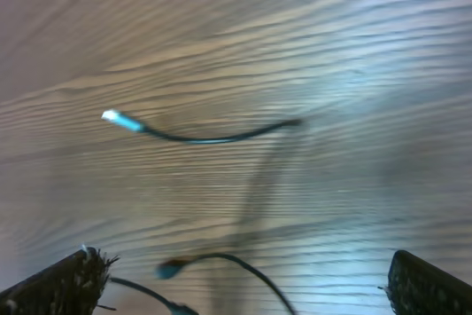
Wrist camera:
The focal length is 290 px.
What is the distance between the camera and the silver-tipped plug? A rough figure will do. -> ~31 cm
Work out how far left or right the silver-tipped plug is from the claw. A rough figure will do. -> 15 cm left
